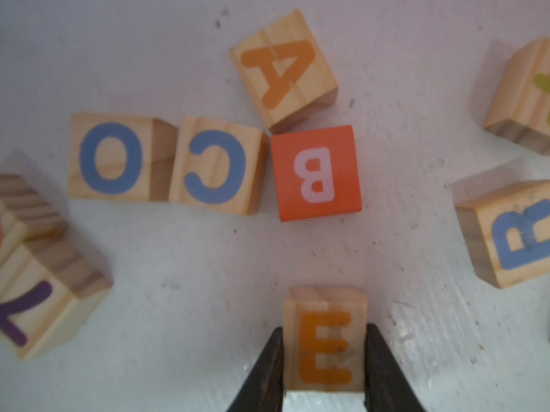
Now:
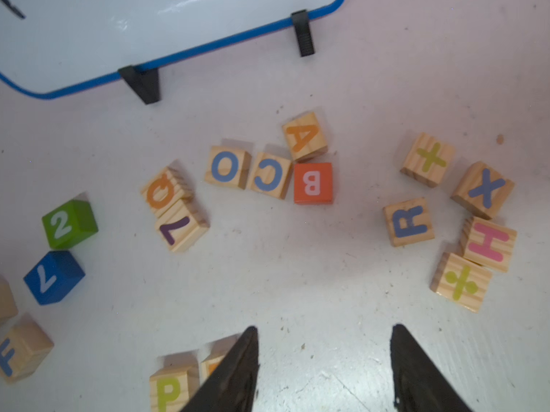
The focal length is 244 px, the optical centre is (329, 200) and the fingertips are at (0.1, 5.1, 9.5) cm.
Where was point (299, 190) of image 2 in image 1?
[288, 194]
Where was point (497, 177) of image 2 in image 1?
out of view
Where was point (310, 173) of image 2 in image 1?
[308, 154]
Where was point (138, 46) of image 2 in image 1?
out of view
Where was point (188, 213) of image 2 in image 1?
[46, 272]
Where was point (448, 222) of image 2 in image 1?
out of view
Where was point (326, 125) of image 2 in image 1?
[327, 43]
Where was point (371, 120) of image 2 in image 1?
[418, 26]
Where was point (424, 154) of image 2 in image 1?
out of view
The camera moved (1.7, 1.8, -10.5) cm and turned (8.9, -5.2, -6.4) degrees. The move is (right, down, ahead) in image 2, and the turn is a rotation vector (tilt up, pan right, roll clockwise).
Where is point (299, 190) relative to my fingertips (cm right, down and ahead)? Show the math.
In image 1: (288, 194)
Lens distortion: small
Corrected for the turn = (288, 194) rotated by (-8.9, 5.2, 6.4) degrees = (309, 229)
Shift in y = 229 - 190 = 39 px
Pixels from centre = 229 - 200 = 29 px
Depth = (focal length * move down - pixels from centre * move ahead) / shift = (244 * 1.8 - 29 * (-10.5)) / 39 = (439.2 - (-304.5)) / 39 = 743.7 / 39 = 19.1 cm
Right of the camera = (x - centre x) * depth / focal length = (299 - 329) * 19.1 / 244 = -2.3 cm
Down from the camera = (y - centre y) * depth / focal length = (190 - 200) * 19.1 / 244 = -0.8 cm
From the fingertips = (right, down, depth) - fingertips = (-2.3, -0.8, 19.1) - (0.1, 5.1, 9.5) = (-2.4, -5.9, 9.6) cm
Between the fingers? no
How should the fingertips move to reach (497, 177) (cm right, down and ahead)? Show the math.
In image 1: out of view, so can't triangulate
Estimated depth: about 18.2 cm
Right of the camera = (x - centre x) * depth / focal length = (497 - 329) * 18.2 / 244 = 12.5 cm
Down from the camera = (y - centre y) * depth / focal length = (177 - 200) * 18.2 / 244 = -1.7 cm
From the fingertips = (right, down, depth) - fingertips = (12.5, -1.7, 18.2) - (0.1, 5.1, 9.5) = (12.4, -6.8, 8.7) cm
Between the fingers? no
